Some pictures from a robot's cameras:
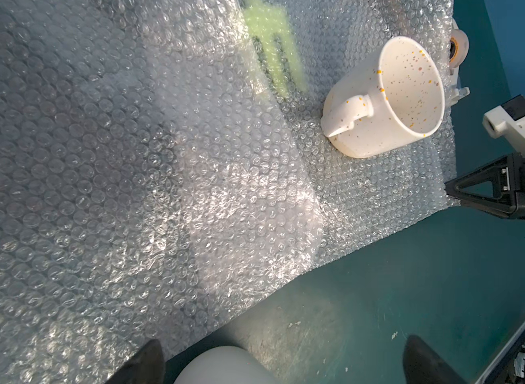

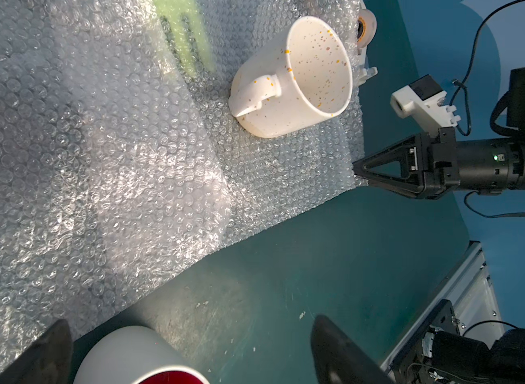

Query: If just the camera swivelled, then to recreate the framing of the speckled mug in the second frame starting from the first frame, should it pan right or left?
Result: right
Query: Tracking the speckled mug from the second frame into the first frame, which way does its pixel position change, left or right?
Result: right
